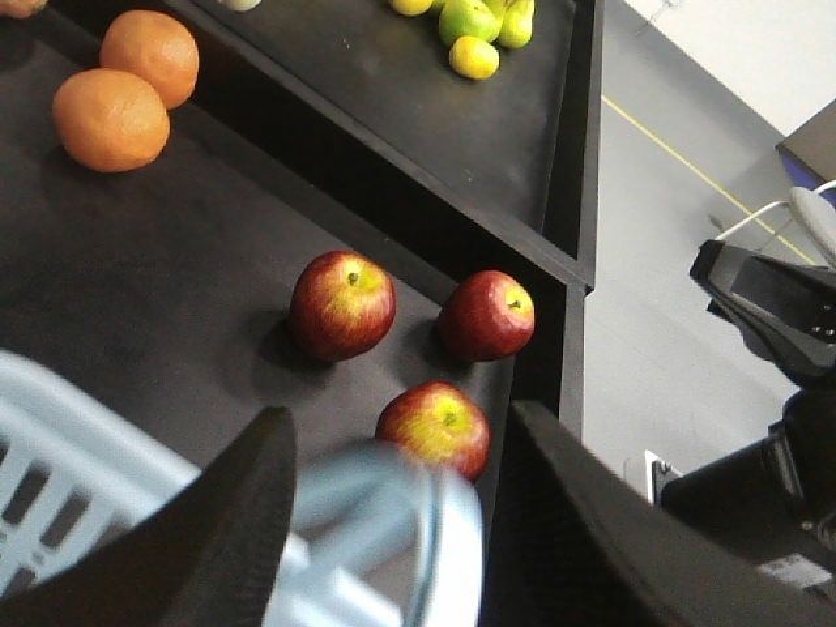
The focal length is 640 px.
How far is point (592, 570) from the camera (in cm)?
8.6
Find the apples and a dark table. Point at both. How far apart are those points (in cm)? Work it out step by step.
Apples: pixel (342, 305), depth ≈ 44.6 cm
Dark table: pixel (196, 235), depth ≈ 51.3 cm
Gap across the image ≈ 13.3 cm
Depth gap = 51.3 − 44.6 = 6.7 cm
Total distance = √(gap across the image² + depth gap²) = √(13.3² + 6.7²) = 14.9 cm
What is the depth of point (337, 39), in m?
0.802
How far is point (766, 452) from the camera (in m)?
0.427
